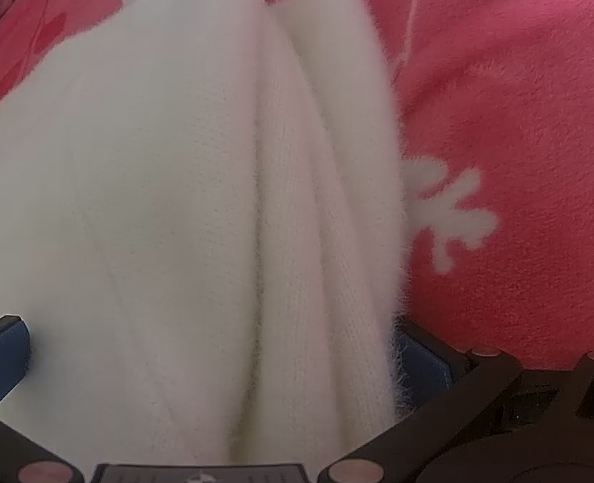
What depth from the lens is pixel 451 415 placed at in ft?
0.239

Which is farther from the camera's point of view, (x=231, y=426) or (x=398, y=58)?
(x=398, y=58)

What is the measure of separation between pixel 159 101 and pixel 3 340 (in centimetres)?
7.5

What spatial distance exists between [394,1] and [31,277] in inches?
6.21

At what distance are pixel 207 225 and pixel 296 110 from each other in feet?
0.131

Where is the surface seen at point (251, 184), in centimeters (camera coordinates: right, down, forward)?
(-1.0, -1.3, 12.0)

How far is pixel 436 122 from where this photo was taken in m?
0.154

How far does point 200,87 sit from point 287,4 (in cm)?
7.5

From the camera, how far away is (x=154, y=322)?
0.114m

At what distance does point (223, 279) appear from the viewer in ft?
0.366

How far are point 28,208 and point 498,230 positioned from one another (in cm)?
13.0

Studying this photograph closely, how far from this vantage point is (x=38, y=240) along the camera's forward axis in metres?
0.132

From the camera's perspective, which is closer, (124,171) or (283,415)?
(283,415)

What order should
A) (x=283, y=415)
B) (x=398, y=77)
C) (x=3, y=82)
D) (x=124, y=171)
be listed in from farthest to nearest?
1. (x=3, y=82)
2. (x=398, y=77)
3. (x=124, y=171)
4. (x=283, y=415)

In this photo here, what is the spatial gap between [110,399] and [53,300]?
0.031 m

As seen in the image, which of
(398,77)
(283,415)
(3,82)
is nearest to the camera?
(283,415)

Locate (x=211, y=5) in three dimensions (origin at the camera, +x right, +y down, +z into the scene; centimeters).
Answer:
(-2.4, -7.0, 14.6)

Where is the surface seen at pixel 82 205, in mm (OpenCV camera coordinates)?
(-55, -9, 129)

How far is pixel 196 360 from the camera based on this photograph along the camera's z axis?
10.8 cm

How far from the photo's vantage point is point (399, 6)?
182mm

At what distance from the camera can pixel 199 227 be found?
11.6 centimetres

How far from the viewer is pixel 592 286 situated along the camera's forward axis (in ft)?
0.369
